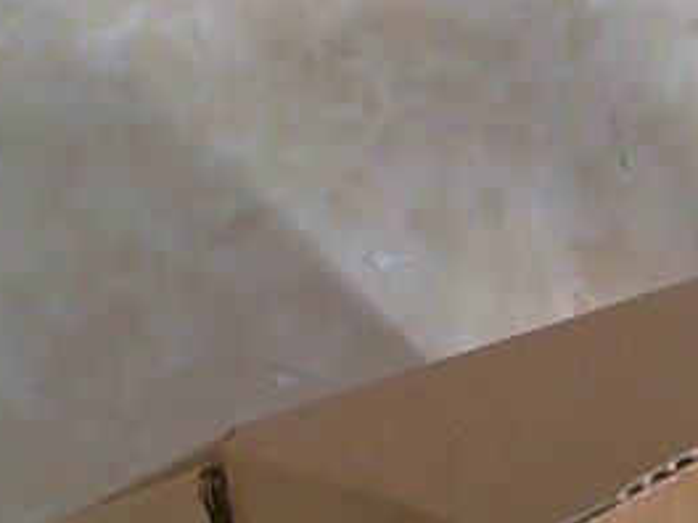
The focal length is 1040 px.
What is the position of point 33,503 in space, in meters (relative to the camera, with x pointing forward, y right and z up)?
(0.256, -0.077, -0.059)

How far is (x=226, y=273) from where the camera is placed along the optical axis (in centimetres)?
29.8

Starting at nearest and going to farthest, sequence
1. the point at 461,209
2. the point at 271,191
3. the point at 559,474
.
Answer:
the point at 559,474, the point at 271,191, the point at 461,209

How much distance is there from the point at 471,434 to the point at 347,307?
20.2 centimetres

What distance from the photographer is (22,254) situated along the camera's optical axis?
274 mm

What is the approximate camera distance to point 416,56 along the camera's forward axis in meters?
0.353

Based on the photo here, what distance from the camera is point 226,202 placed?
0.304 metres

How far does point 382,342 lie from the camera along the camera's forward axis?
1.030 feet

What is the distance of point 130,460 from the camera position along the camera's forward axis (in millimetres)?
270

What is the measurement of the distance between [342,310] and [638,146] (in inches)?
5.79

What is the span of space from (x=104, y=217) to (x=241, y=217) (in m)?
0.040

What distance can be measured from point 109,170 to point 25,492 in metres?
0.090

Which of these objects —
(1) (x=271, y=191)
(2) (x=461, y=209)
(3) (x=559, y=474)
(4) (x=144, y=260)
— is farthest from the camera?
(2) (x=461, y=209)

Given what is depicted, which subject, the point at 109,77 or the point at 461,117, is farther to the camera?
the point at 461,117

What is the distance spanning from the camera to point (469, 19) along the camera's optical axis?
14.52 inches

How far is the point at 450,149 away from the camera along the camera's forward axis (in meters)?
0.348

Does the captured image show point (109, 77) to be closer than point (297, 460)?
No

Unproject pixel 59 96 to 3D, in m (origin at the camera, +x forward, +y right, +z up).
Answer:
(0.291, -0.078, 0.045)

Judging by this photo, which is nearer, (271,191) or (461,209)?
(271,191)

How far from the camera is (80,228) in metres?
0.283

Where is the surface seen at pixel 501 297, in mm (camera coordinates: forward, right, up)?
(339, 50, -12)

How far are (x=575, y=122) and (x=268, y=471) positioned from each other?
0.951 ft

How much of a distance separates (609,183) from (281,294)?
5.55 inches
